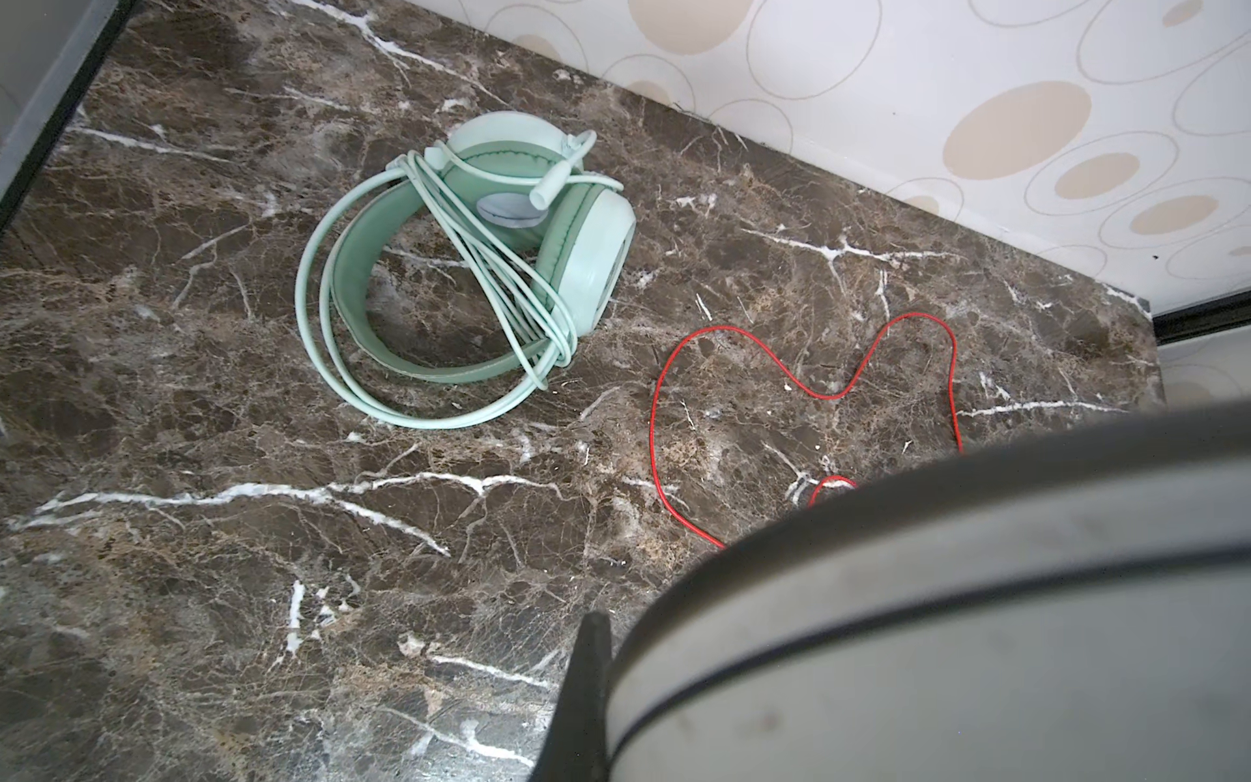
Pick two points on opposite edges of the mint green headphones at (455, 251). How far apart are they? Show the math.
True span ≈ 16.7 cm
Edge pixels: (403, 155), (532, 392)
Span in the image = √((532 - 403)² + (392 - 155)²) = 270 px
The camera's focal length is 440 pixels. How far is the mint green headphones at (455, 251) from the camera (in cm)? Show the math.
Depth = focal length · true span / span in the image = 440 · 16.7 / 270 = 27.2 cm
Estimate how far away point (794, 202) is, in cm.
45.3
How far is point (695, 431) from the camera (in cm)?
37.1
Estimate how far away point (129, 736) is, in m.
0.244
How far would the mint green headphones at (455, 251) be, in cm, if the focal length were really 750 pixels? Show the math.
Depth = focal length · true span / span in the image = 750 · 16.7 / 270 = 46.4 cm
